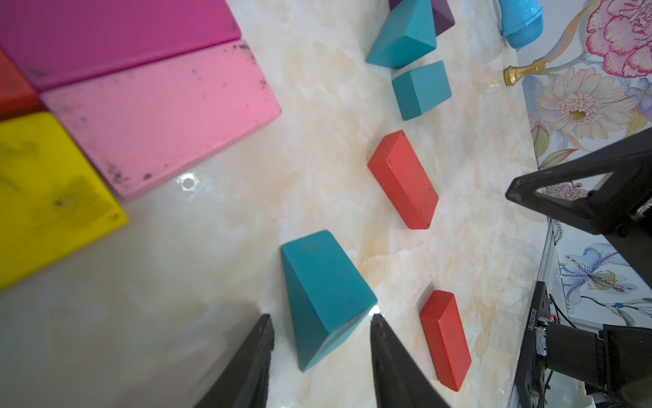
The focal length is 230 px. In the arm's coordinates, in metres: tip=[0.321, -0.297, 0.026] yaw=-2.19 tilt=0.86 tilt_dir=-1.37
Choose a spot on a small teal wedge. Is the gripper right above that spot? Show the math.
Small teal wedge: pixel (324, 290)
Going straight down, the gripper lands at: (323, 328)
Offset right in the image ≈ -0.001 m
Offset up in the image ≈ 0.015 m
Image right, in the arm's axes = (cos(yaw), sin(yaw)) = (cos(-2.19), sin(-2.19)) = (-0.580, -0.814)
Image up, in the arm's axes = (-sin(yaw), cos(yaw)) = (0.814, -0.580)
Move = offset right * image right + offset up * image up = -0.001 * (-0.580, -0.814) + 0.015 * (0.814, -0.580) = (0.013, -0.008) m
Target = tip + move = (0.321, -0.297) + (0.013, -0.008) = (0.334, -0.305) m
Length of the move = sqrt(0.013^2 + (-0.008)^2) = 0.015 m
Lined up (within 0.02 m)? 0.015 < 0.02, so yes
